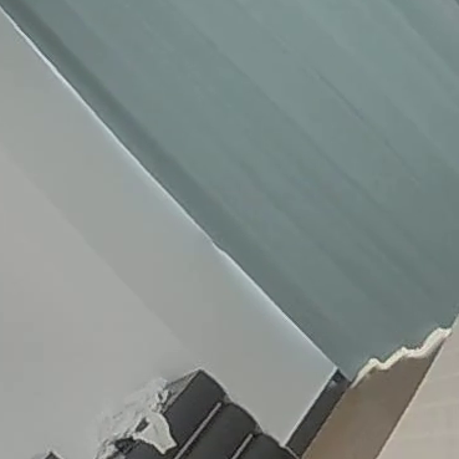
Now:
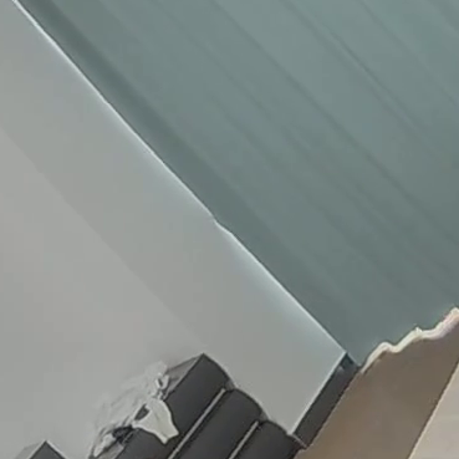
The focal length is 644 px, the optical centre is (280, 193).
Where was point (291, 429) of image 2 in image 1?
[284, 441]
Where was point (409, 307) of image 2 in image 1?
[396, 327]
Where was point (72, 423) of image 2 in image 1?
[77, 435]
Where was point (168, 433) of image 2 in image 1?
[166, 444]
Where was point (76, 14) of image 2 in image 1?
[80, 48]
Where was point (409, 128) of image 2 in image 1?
[389, 161]
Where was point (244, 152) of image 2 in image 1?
[238, 180]
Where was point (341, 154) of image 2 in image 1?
[327, 184]
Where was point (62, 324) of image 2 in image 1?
[68, 340]
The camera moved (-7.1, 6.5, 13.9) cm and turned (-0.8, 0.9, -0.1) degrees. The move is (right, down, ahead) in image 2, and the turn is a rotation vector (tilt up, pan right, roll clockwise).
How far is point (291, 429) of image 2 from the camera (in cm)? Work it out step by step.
In image 1: (284, 441)
Lens distortion: too large to triangulate
Depth ≈ 244.2 cm
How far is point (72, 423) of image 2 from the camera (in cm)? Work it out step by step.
In image 1: (77, 435)
Lens distortion: too large to triangulate
Depth ≈ 231.7 cm
